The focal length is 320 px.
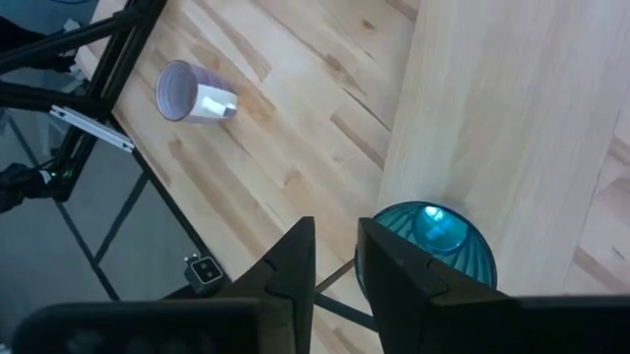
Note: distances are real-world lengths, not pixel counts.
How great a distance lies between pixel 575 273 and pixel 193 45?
2.105 ft

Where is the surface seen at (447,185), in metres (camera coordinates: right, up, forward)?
(0.147, -0.010, 0.350)

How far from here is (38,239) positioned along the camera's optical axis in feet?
6.684

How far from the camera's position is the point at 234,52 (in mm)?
531

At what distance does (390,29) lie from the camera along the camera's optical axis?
0.412m

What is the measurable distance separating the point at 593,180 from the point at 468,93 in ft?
0.453

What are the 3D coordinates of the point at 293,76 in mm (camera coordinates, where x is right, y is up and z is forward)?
(-29, 150, 481)

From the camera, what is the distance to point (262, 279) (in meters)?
0.064

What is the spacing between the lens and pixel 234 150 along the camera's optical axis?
538 millimetres

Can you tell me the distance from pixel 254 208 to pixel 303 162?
0.118 meters

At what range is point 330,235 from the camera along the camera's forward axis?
46.0 cm

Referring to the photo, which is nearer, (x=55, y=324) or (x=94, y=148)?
(x=55, y=324)

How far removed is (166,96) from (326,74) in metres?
0.234

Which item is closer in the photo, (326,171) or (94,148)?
(326,171)

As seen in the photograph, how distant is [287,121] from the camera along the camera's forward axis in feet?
1.600

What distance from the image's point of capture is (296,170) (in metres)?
0.483

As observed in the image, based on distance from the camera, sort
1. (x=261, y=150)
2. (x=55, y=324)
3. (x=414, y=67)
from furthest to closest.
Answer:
(x=261, y=150) → (x=414, y=67) → (x=55, y=324)
